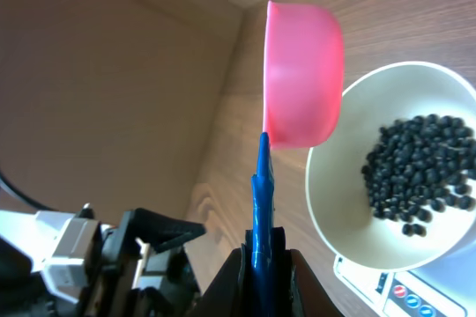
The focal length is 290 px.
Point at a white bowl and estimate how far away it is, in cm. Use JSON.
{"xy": [408, 89], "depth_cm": 25.1}
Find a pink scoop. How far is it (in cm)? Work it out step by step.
Position in the image: (302, 77)
Edges: (263, 75), (342, 76)
Span in the image = √((342 − 263)² + (76 − 75)²) = 79 px
Real span ≈ 3.5 cm
Distance = focal length × real span ÷ span in the image = 290 × 3.5 ÷ 79 = 12.8 cm
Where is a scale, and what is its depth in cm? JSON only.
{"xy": [448, 289], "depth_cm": 23.6}
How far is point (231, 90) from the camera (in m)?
0.860
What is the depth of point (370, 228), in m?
0.279
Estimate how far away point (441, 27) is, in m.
0.316
